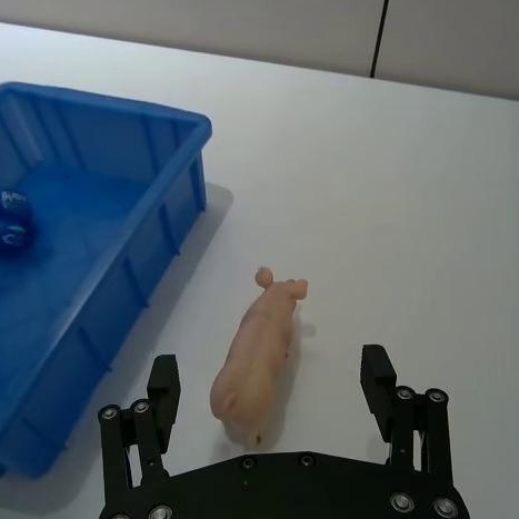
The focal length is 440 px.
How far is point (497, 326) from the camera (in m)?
0.276
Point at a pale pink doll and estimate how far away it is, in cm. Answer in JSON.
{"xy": [257, 353], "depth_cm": 21.4}
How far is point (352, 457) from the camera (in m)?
0.228
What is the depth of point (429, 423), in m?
0.141
